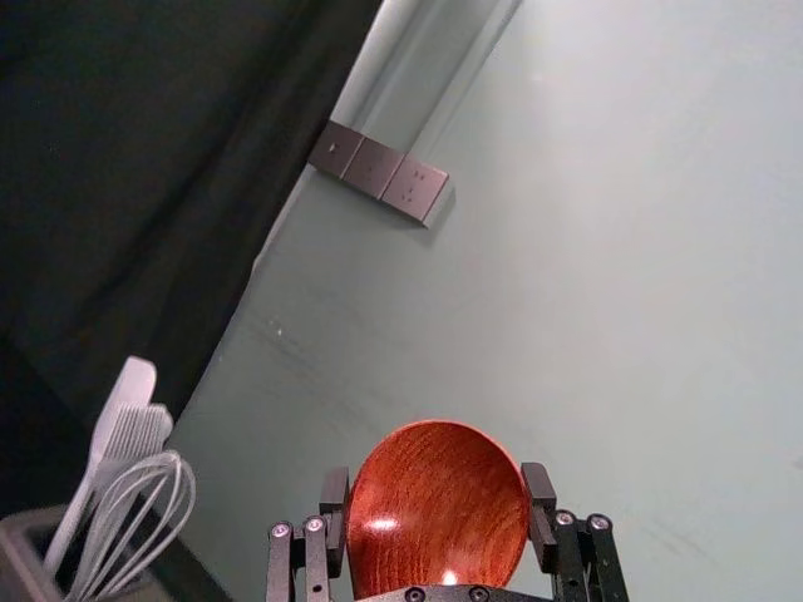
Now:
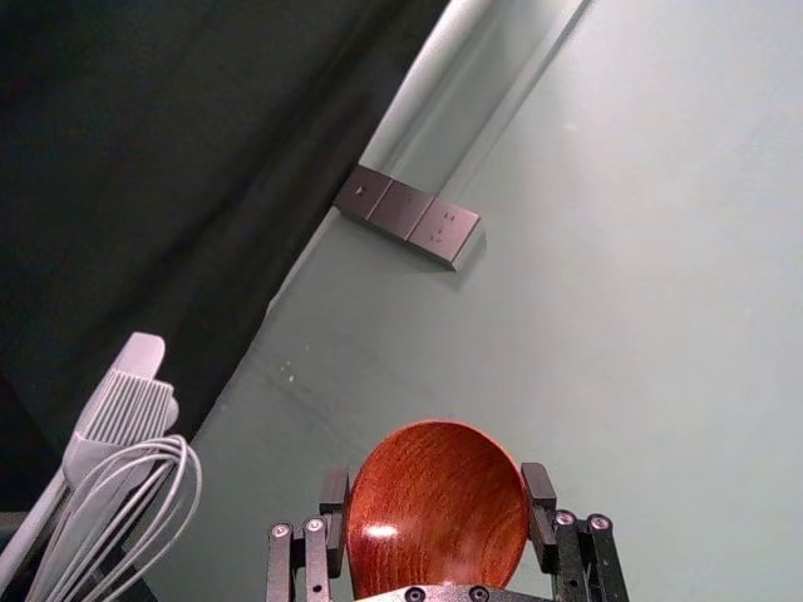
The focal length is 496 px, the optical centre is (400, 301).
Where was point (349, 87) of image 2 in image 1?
[315, 40]
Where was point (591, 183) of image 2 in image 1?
[555, 139]
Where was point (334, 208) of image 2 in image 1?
[309, 166]
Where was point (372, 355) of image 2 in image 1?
[352, 309]
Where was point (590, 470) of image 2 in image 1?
[546, 410]
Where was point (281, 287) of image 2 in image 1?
[264, 245]
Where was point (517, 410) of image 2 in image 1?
[484, 358]
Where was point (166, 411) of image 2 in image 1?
[162, 428]
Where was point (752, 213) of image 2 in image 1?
[703, 170]
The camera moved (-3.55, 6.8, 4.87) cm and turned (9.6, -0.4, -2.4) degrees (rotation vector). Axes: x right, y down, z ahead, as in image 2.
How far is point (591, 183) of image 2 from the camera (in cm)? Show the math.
Match in image 1: (555, 139)
Lens distortion: small
Without the rotation = (555, 139) rotated by (-9.6, 0.4, 2.4) degrees = (558, 233)
Disparity in y = 233 - 183 = 50 px
Pixels from centre = 233 - 301 = -68 px
Depth = (focal length * move down - pixels from centre * move ahead) / disparity = (496 * 6.8 - (-68) * 4.87) / 50 = (3372.8 - (-331.16)) / 50 = 3703.96 / 50 = 74.1 cm
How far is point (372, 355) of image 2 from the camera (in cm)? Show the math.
Match in image 1: (352, 309)
Lens distortion: small
Without the rotation = (352, 309) rotated by (-9.6, 0.4, 2.4) degrees = (353, 391)
Disparity in y = 391 - 355 = 36 px
Pixels from centre = 391 - 301 = 90 px
Depth = (focal length * move down - pixels from centre * move ahead) / disparity = (496 * 6.8 - 90 * 4.87) / 36 = (3372.8 - 438.3) / 36 = 2934.5 / 36 = 81.5 cm
